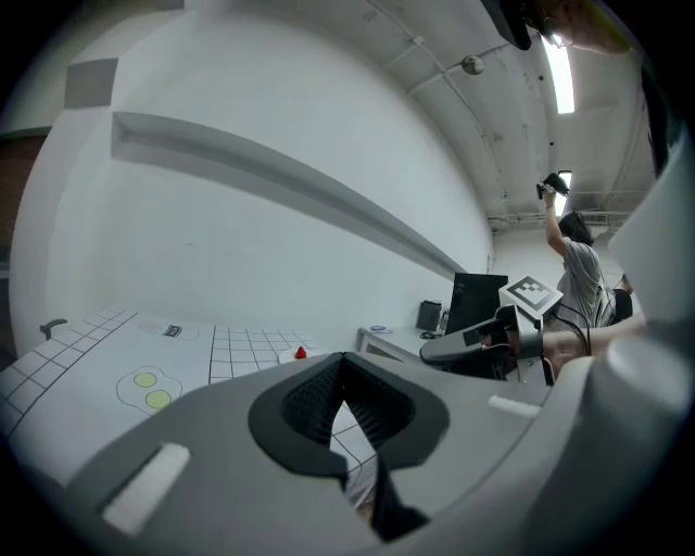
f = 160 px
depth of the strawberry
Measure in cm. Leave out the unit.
46.2
